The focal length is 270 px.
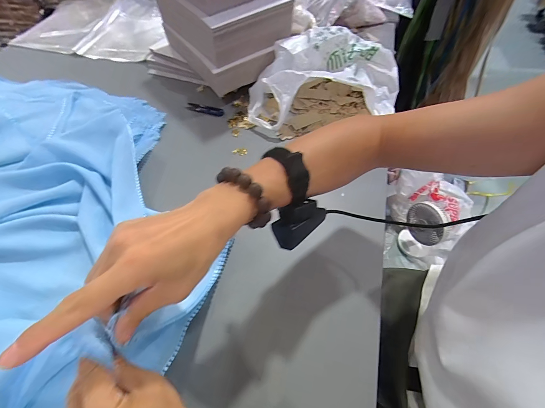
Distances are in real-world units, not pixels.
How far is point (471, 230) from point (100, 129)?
0.636m

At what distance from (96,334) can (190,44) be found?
0.598 meters

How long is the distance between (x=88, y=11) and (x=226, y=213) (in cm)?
136.5

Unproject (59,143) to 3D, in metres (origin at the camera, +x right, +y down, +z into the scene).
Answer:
(-0.393, -0.112, 0.502)

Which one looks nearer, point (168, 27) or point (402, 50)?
point (168, 27)

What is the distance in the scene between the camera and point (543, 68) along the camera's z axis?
1910mm

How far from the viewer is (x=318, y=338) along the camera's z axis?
15.50 inches

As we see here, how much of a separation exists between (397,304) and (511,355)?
26.2cm

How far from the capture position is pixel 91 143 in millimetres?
522

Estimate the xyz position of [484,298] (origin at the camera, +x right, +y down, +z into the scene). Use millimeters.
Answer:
(214, 96, 275)

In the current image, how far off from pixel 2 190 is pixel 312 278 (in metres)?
0.539

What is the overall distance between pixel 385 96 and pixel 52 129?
69.9cm

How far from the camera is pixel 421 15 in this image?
103.1 cm

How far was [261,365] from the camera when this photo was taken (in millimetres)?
364

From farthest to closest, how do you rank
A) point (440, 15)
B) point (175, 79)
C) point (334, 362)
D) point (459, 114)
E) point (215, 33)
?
point (440, 15)
point (175, 79)
point (215, 33)
point (334, 362)
point (459, 114)

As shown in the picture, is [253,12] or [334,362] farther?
[253,12]

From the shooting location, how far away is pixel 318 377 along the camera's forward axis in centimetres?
36.9

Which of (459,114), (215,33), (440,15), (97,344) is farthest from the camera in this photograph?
(440,15)

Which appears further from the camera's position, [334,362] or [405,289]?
[405,289]

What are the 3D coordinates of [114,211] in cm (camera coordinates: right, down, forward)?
(-28.1, 1.3, 48.3)

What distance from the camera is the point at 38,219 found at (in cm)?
45.0

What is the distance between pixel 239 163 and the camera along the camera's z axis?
659mm

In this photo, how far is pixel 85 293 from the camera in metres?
0.179
